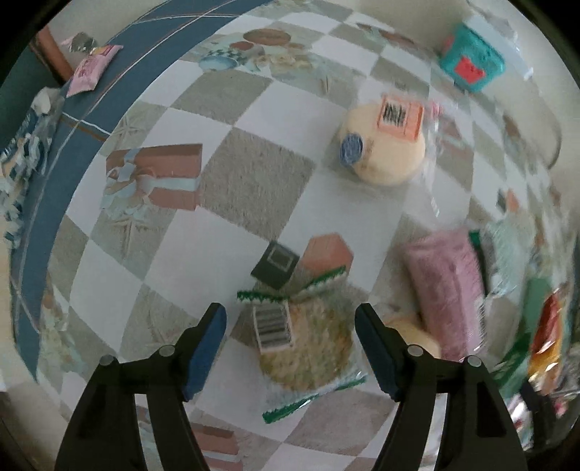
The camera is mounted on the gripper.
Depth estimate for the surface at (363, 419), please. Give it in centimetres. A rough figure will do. 12
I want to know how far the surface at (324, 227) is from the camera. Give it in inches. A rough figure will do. 5
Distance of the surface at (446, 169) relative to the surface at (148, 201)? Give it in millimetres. 237
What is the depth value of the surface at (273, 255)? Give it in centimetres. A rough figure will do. 13
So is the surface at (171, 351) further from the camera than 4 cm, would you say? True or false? true
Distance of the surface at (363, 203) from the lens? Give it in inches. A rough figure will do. 5
